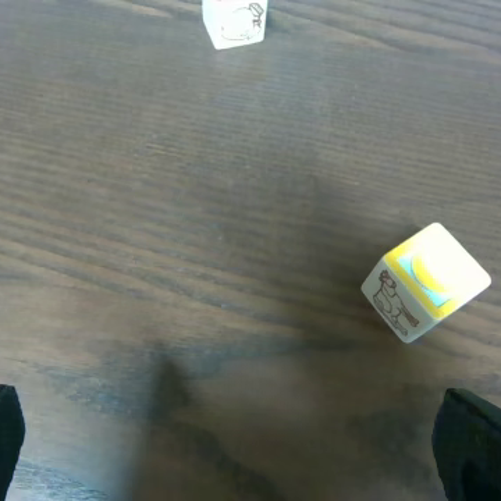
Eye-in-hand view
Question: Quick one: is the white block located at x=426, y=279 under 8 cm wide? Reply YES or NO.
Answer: YES

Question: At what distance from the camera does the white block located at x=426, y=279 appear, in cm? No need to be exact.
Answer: 16

